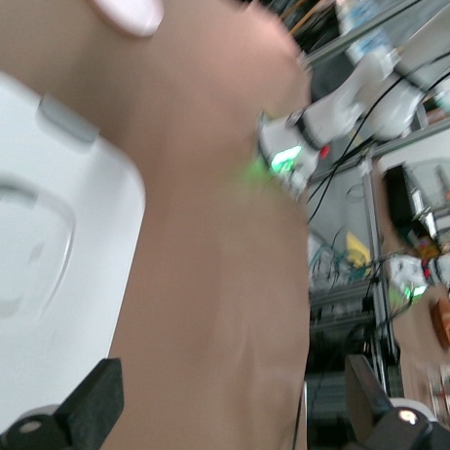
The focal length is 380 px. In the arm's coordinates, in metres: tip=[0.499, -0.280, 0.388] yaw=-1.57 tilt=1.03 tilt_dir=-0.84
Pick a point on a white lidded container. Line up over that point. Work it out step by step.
White lidded container: at (4, 304)
Where the gripper would land: (8, 398)
Offset right in the image ≈ -0.024 m
Offset up in the image ≈ 0.071 m
Image right, in the arm's axes = (cos(yaw), sin(yaw)) = (cos(-1.57), sin(-1.57)) = (0.001, -1.000)
Image up, in the arm's axes = (-sin(yaw), cos(yaw)) = (1.000, 0.001)
Move = offset right × image right + offset up × image up = -0.024 × (0.001, -1.000) + 0.071 × (1.000, 0.001) = (0.071, 0.024) m
New position = tip + move = (0.499, -0.280) + (0.071, 0.024) = (0.570, -0.256) m
Distance to move = √(0.071² + 0.024²) = 0.075 m
Lined up already (within 0.02 m)? 0.075 ≥ 0.02, so no
